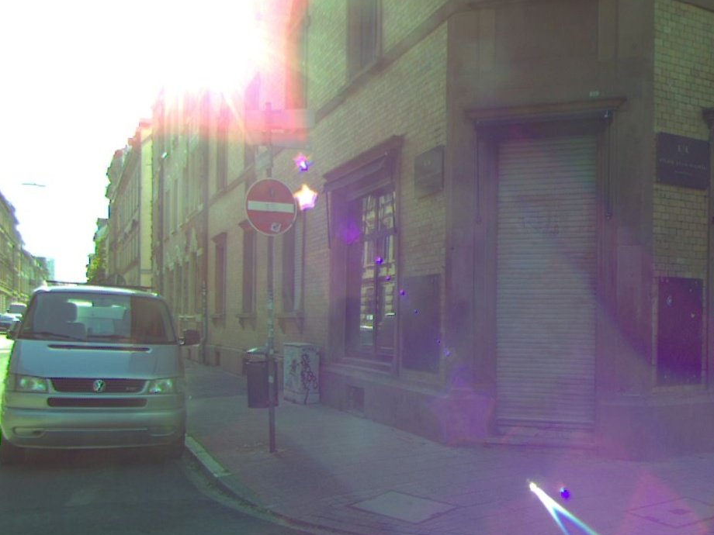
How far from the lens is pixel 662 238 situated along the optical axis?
787cm

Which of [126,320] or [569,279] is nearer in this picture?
[569,279]

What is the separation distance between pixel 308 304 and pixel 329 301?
1035mm

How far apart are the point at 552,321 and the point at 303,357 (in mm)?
5599

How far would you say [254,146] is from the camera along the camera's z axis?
17583 mm

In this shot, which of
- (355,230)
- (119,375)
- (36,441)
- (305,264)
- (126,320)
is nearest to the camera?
(119,375)

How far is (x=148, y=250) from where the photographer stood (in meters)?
40.3

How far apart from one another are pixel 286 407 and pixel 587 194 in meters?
5.20

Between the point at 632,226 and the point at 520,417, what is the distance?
2.31 m

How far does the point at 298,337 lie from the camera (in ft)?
41.7

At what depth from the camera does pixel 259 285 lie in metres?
17.1

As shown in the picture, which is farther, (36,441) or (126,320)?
(126,320)

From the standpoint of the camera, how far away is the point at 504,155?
8413mm

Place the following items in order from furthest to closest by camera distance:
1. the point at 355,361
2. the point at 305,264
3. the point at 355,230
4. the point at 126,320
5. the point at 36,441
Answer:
the point at 305,264 → the point at 355,230 → the point at 355,361 → the point at 126,320 → the point at 36,441

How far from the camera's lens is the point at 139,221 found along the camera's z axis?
1939 inches

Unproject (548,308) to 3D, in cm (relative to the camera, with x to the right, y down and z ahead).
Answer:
(209, 43, 816)

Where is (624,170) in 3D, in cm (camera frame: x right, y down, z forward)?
(276, -96, 773)

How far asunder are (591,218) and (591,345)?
1.28 m

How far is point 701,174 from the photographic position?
8115mm

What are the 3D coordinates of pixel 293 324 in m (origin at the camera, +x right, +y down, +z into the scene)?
(-1.16, 1.03, 14.41)

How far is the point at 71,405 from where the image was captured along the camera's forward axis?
7632 millimetres

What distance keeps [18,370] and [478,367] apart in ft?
15.4

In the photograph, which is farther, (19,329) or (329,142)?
(329,142)
